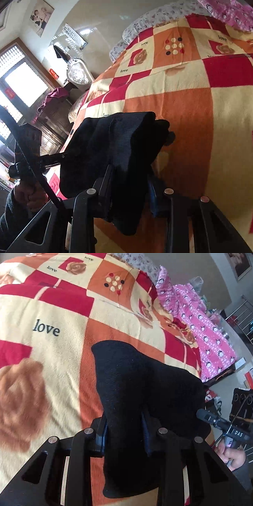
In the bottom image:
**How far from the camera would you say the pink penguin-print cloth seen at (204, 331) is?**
83.4 centimetres from the camera.

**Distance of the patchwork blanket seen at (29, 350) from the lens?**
Depth: 14.4 centimetres.

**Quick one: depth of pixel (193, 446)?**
It's roughly 6.5 centimetres from the lens.

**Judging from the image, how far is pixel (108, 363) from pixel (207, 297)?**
Close to 167.7 centimetres.

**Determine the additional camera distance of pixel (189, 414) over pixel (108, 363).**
My estimate is 6.1 centimetres.

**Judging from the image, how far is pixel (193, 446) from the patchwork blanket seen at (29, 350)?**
24.1 centimetres

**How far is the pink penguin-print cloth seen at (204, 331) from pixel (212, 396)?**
111.6 centimetres

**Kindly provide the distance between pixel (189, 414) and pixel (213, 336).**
Estimated: 96.2 centimetres.

